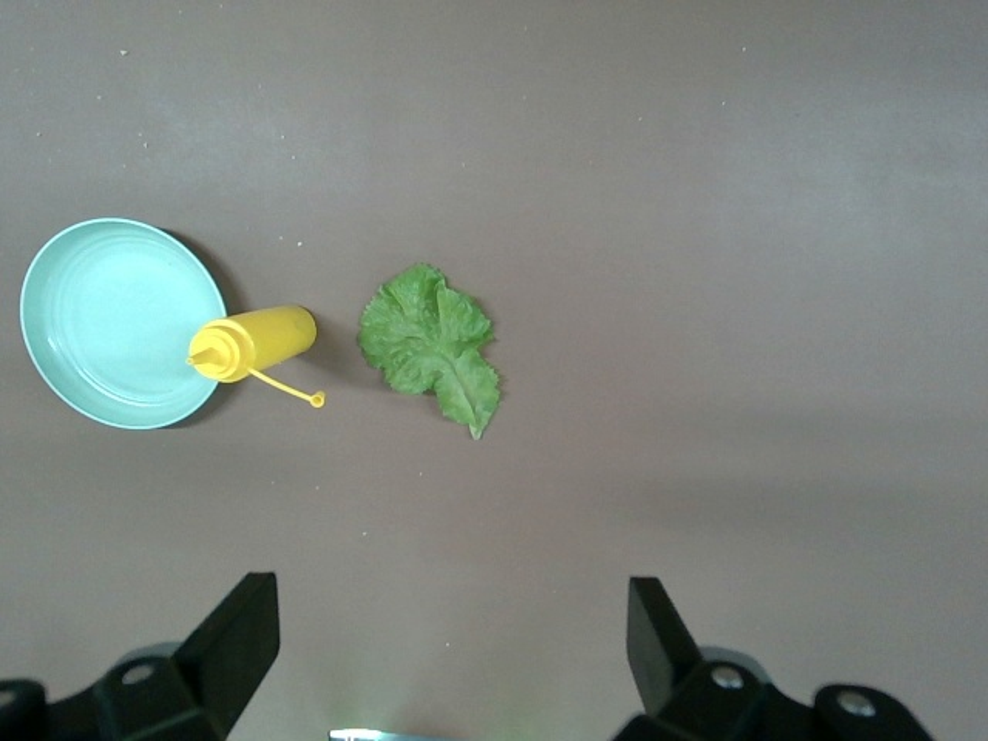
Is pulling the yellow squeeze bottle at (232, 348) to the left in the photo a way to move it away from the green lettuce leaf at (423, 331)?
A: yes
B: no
A
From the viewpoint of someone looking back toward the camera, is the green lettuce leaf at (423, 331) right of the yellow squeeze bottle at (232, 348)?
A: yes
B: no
B
